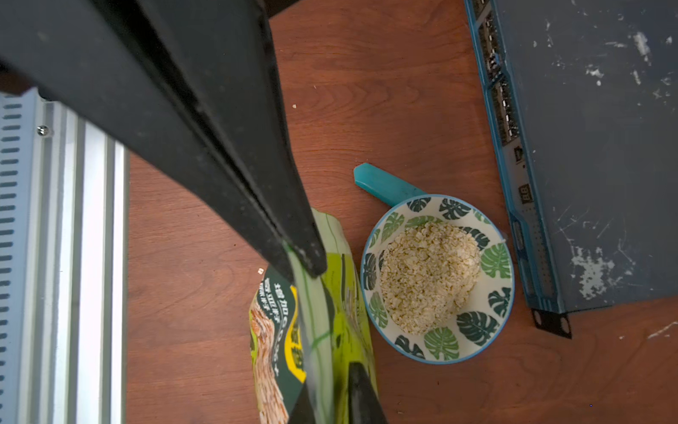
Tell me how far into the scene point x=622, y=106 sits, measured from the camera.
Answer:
27 centimetres
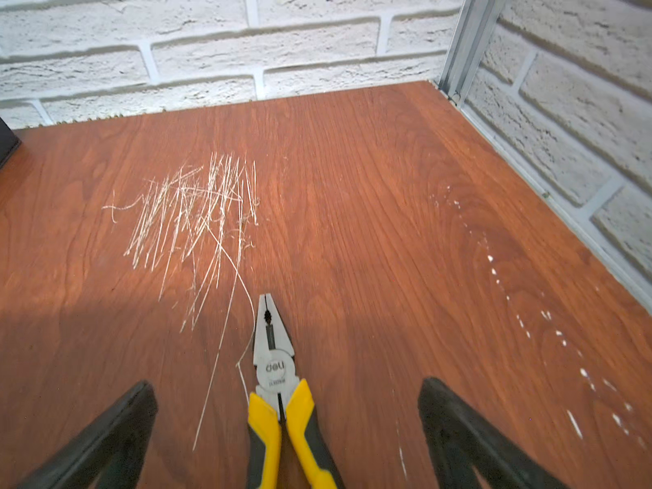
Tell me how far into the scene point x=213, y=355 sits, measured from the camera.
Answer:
17 centimetres
